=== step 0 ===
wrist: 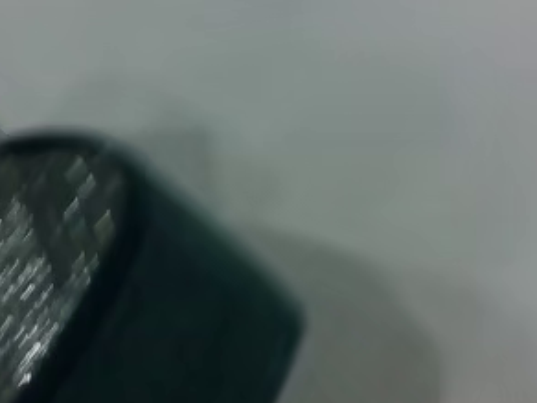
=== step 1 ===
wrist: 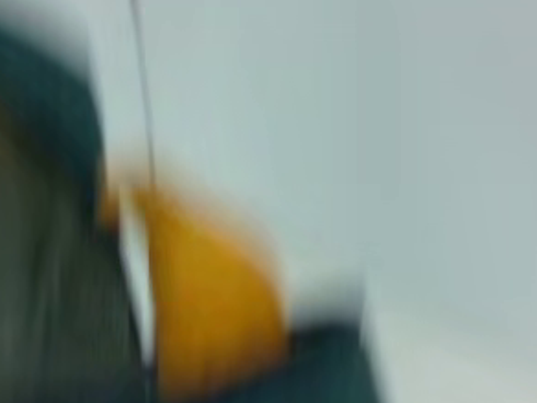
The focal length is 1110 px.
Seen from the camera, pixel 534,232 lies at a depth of 18.8 inches.
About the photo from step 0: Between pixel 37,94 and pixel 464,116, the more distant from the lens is pixel 37,94.
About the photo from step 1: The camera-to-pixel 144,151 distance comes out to 27.1 inches.
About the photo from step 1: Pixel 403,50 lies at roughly 19.5 inches from the camera.
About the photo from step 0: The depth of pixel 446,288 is 13.4 inches.
